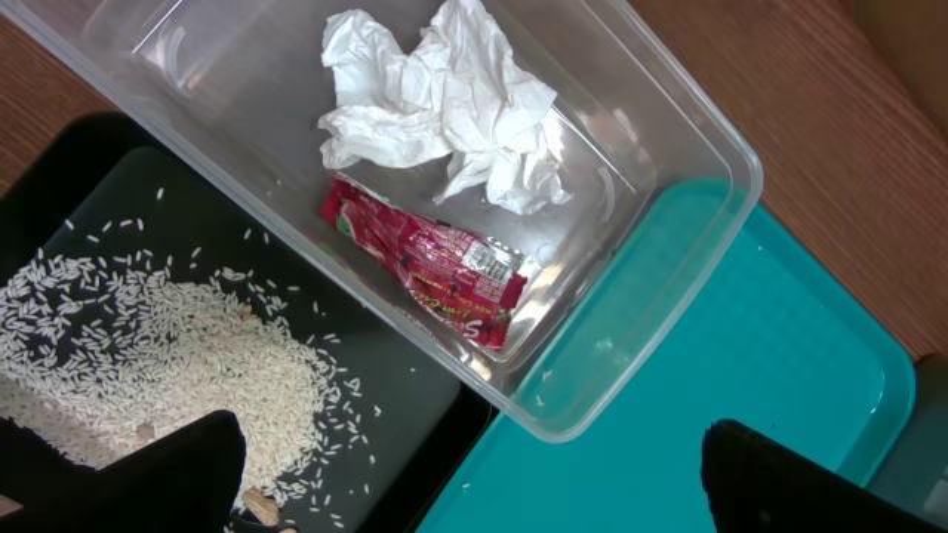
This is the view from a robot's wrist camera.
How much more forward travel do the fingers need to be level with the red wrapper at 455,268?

~20.4 centimeters.

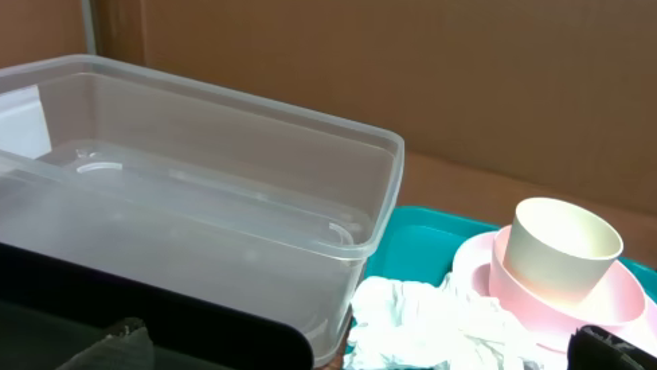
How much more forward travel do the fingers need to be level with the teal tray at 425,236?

~30.4 centimeters.

